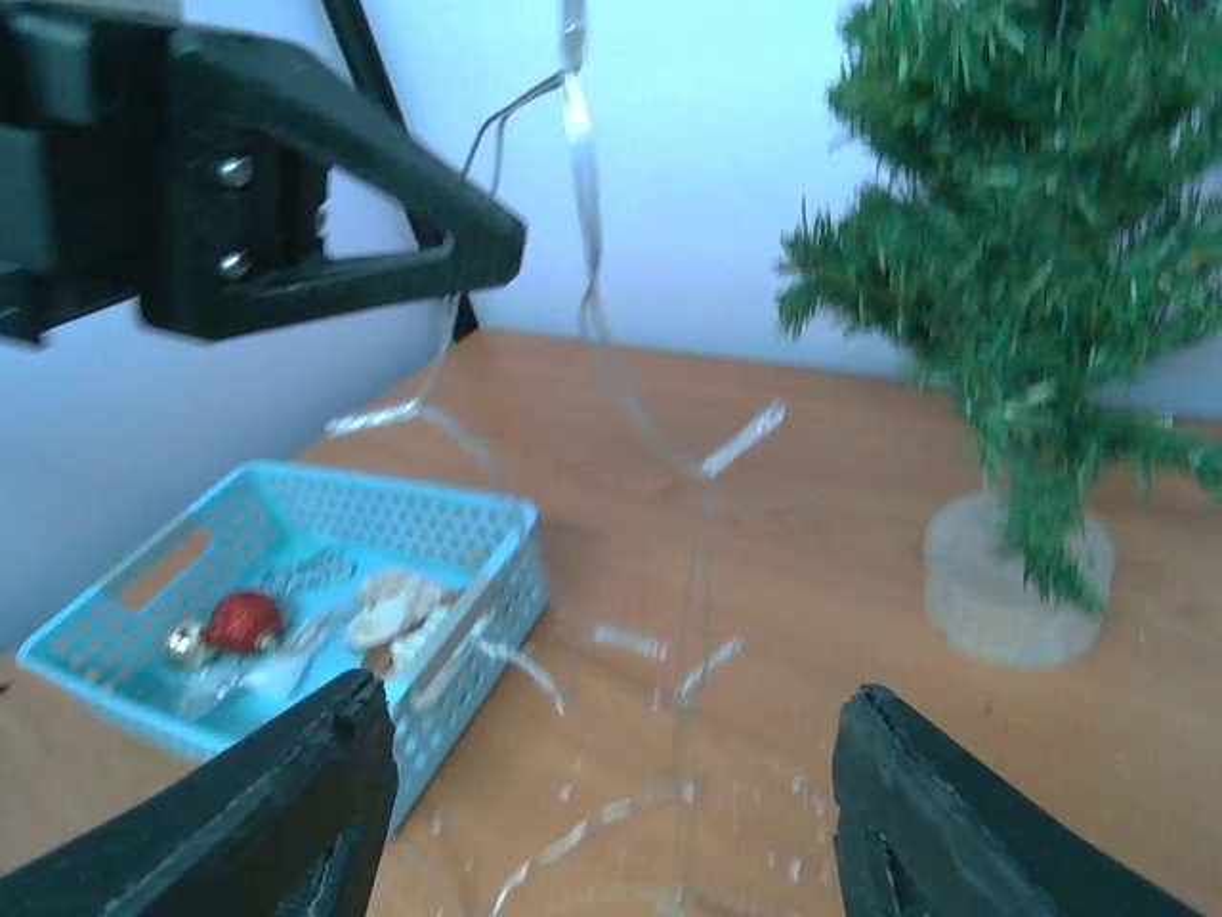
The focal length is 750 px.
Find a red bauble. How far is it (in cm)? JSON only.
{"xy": [249, 621], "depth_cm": 52.6}
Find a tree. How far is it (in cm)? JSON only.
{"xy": [1033, 239], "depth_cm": 27.1}
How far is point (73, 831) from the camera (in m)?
0.455
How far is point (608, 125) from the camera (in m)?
0.700
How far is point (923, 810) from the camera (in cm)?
6.9
